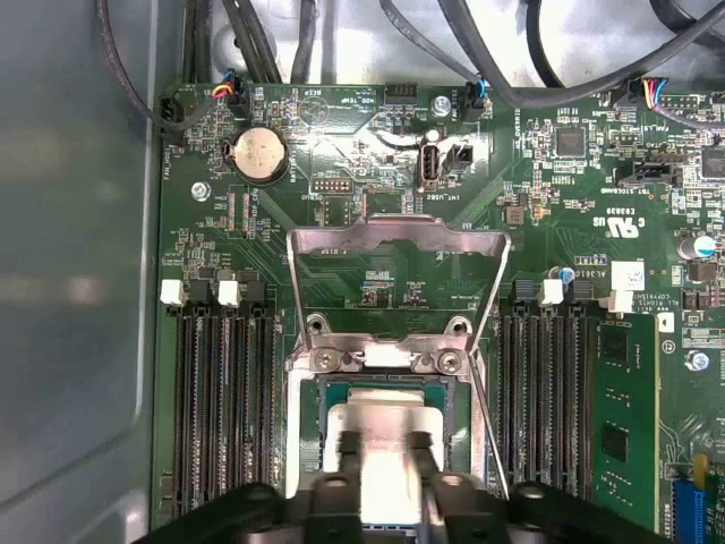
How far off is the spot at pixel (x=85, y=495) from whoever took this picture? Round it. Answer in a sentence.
Relative to the camera, the spot at pixel (x=85, y=495) sits at a depth of 14 cm.
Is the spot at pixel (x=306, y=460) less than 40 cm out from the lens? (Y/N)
Y
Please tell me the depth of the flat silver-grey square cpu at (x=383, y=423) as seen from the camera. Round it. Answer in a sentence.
The z-distance from the camera to the flat silver-grey square cpu at (x=383, y=423) is 16 cm.
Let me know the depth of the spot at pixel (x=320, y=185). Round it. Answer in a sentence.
The depth of the spot at pixel (x=320, y=185) is 18 cm.
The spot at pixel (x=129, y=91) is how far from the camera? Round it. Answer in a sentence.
From the viewpoint of this photo, the spot at pixel (x=129, y=91) is 15 cm away.
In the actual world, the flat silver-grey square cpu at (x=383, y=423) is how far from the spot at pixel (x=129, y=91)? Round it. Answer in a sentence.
The distance from the flat silver-grey square cpu at (x=383, y=423) to the spot at pixel (x=129, y=91) is 14 cm.
